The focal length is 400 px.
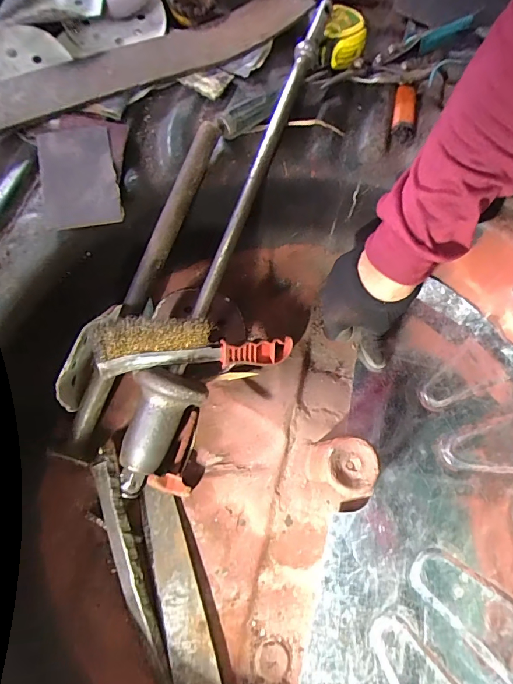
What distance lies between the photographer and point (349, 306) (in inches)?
17.32

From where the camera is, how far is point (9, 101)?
0.43 m

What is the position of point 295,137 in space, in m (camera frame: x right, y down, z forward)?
(0.044, -0.230, 0.454)

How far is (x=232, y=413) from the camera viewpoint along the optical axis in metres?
0.46

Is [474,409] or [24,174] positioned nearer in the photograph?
[24,174]

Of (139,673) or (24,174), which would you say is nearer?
(139,673)

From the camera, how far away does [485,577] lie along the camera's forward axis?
389 millimetres

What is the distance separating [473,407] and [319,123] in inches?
14.57

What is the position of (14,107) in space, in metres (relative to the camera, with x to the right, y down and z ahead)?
(-0.253, -0.245, 0.422)

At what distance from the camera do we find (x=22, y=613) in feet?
1.34

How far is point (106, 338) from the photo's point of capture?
36.3 cm

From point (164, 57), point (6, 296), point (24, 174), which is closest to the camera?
point (6, 296)

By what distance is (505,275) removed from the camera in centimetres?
45.9

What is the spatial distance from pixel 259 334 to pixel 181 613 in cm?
30.9

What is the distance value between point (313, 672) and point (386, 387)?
288 millimetres

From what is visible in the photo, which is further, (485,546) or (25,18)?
(25,18)

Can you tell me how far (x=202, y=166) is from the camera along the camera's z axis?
419 mm

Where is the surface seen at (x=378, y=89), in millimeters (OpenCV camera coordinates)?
(145, -301, 480)

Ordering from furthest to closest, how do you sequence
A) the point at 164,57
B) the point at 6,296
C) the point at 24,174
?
the point at 164,57 > the point at 24,174 > the point at 6,296

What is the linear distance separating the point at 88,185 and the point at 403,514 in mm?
453

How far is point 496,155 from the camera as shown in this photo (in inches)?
12.51

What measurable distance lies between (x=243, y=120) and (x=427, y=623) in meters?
0.53
